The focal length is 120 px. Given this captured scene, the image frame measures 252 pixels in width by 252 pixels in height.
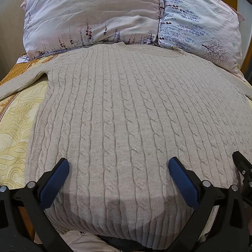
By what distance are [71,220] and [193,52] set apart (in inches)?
19.55

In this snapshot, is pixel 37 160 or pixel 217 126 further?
pixel 217 126

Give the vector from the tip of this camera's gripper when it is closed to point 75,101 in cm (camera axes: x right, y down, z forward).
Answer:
(-6.0, -6.8, 1.9)

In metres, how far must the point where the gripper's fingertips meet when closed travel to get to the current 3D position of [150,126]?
0.049

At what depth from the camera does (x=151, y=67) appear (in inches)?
8.63

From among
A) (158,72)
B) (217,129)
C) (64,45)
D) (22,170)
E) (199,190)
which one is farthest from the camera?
(64,45)

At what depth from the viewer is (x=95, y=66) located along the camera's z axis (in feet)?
0.705

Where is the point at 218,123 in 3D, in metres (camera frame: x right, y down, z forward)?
(0.140, -0.004, 0.140)

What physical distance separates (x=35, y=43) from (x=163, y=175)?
1.680ft

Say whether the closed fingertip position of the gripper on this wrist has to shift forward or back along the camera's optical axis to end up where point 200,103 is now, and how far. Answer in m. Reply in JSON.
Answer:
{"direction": "forward", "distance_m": 0.031}

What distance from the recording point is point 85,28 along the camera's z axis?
25.8 centimetres

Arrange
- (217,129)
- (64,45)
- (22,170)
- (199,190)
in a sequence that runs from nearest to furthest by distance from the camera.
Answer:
1. (199,190)
2. (22,170)
3. (217,129)
4. (64,45)

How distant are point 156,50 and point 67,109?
0.314 metres

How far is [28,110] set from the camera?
0.478 ft

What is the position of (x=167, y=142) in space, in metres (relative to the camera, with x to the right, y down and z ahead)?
(0.043, 0.018, 0.120)

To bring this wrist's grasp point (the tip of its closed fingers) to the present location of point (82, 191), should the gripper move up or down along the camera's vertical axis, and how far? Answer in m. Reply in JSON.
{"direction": "down", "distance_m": 0.021}

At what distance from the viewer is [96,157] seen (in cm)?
10.8

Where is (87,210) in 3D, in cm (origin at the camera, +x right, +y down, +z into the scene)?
(-3.1, 7.1, 7.8)

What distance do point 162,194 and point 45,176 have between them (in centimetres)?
9.8

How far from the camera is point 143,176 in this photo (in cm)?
9.8

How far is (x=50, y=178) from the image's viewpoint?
69 millimetres

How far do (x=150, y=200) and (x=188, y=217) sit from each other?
46mm

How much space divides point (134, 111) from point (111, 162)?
68mm

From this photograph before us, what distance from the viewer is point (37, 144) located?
0.107m

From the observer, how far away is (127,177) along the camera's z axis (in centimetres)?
9.7

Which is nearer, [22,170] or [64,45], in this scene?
[22,170]
